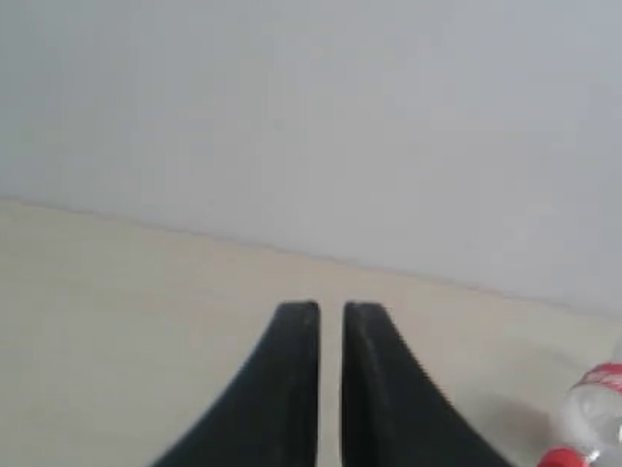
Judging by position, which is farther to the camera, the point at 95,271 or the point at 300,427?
the point at 95,271

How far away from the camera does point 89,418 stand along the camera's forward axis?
0.467 metres

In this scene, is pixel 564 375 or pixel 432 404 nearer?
pixel 432 404

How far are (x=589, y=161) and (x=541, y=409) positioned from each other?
0.742ft

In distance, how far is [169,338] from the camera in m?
0.556

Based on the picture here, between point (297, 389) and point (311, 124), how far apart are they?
57.1 cm

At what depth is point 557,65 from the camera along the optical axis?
2.023ft

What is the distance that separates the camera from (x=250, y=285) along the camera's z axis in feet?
2.138

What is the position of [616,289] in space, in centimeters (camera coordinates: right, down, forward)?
(29.9, 5.5, 73.1)

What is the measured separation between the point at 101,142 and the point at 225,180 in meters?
0.114

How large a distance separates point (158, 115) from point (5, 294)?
19.4 cm

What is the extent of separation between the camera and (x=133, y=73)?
63.0cm

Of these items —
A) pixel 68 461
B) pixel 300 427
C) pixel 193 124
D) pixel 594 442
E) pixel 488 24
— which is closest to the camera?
pixel 300 427

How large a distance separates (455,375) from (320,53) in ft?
0.934

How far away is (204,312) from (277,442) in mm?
526

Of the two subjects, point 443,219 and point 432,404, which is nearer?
point 432,404

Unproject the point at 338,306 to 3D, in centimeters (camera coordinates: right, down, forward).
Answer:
(2.4, 6.3, 65.2)

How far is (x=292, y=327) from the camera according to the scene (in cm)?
10.6

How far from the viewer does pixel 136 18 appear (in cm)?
60.5

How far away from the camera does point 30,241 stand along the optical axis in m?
0.640

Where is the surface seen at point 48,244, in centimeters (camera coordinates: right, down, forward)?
(-22.1, 0.9, 64.1)

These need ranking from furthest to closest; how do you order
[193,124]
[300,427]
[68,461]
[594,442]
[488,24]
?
[193,124] → [488,24] → [594,442] → [68,461] → [300,427]

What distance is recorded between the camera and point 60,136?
0.662 meters
